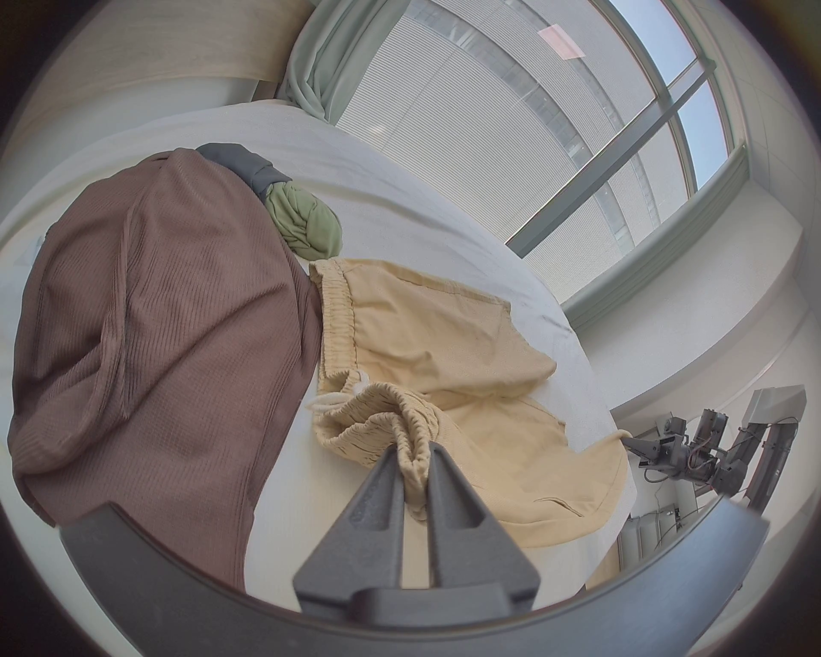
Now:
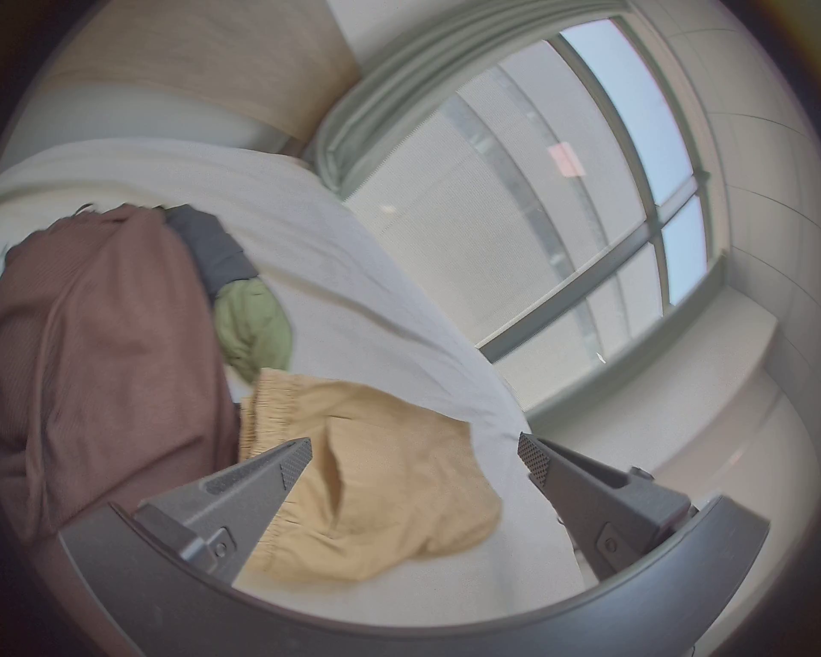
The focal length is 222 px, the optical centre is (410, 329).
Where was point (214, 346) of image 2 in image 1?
[275, 228]
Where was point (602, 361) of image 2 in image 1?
[632, 247]
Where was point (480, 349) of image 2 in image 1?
[506, 244]
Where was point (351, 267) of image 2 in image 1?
[365, 175]
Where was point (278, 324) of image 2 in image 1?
[323, 207]
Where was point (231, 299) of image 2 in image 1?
[278, 194]
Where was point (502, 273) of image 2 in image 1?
[514, 163]
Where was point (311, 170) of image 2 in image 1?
[293, 105]
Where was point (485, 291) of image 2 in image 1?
[501, 185]
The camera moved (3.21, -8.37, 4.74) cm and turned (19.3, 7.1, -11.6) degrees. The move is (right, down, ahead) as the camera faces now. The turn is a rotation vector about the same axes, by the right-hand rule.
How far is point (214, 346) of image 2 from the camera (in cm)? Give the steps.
In image 1: (275, 228)
Lens distortion: too large to triangulate
Depth by eye ≈ 16.8 cm
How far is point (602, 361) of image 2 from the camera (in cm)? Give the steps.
In image 1: (632, 247)
Lens distortion: too large to triangulate
Depth by eye ≈ 142.3 cm
